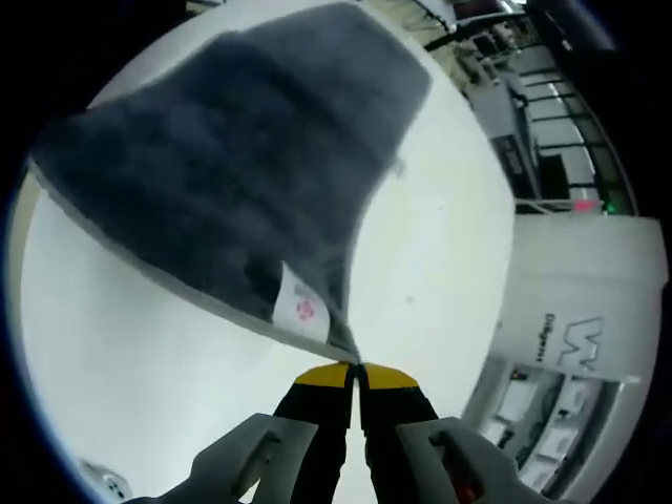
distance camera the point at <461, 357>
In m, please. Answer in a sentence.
I'd say 0.521 m.
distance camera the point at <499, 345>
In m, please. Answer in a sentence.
I'd say 1.907 m.
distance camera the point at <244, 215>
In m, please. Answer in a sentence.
I'd say 0.200 m.
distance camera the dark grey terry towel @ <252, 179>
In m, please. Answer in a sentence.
I'd say 0.202 m.
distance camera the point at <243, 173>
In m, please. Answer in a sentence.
I'd say 0.195 m.
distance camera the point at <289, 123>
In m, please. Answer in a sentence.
I'd say 0.217 m.
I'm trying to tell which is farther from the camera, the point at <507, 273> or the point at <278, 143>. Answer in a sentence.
The point at <507, 273> is the more distant one.
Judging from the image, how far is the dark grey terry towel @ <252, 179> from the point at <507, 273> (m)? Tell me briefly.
Close to 0.937 m.
